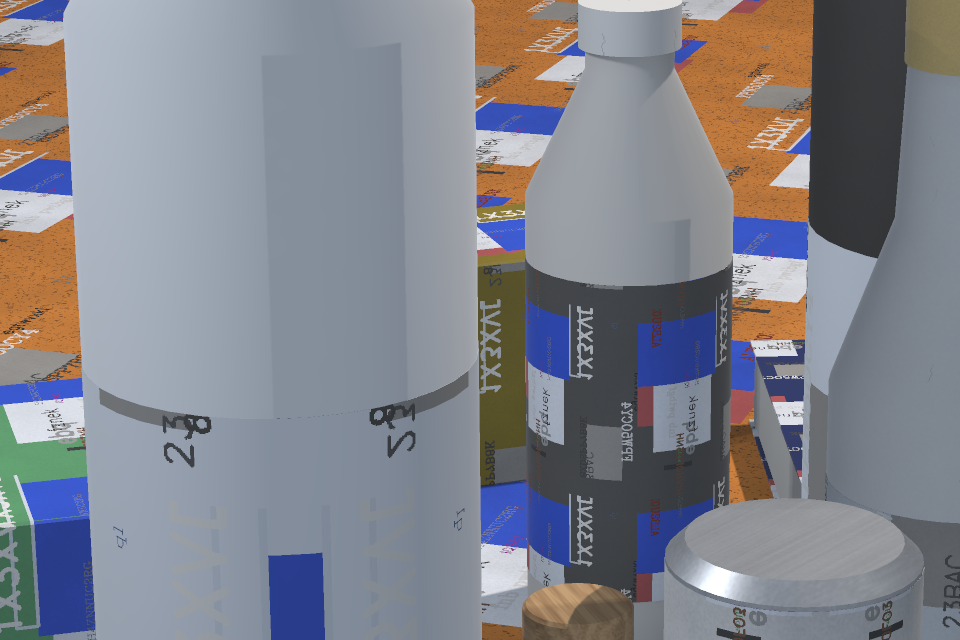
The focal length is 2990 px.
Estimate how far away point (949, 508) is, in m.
0.669
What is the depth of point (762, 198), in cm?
135.8
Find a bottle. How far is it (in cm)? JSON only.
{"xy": [626, 317], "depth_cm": 85.5}
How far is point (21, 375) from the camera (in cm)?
113.2
